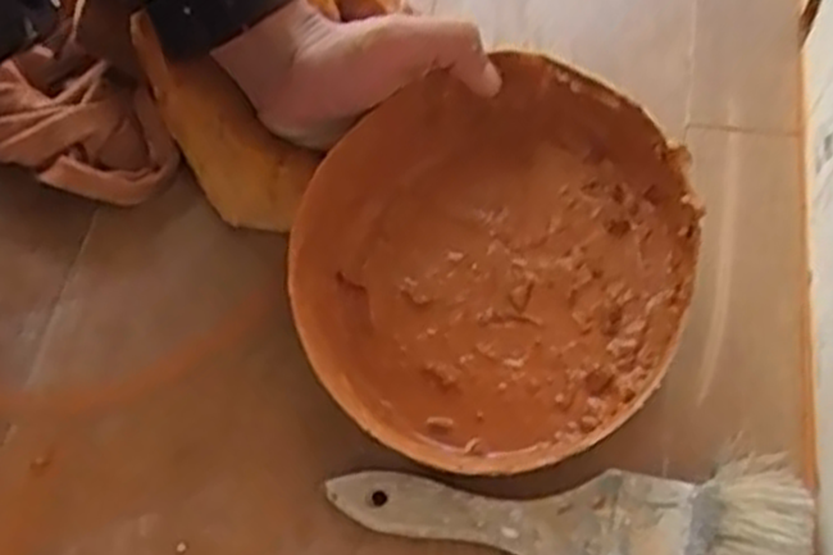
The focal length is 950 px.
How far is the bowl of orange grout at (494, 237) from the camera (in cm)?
43.1
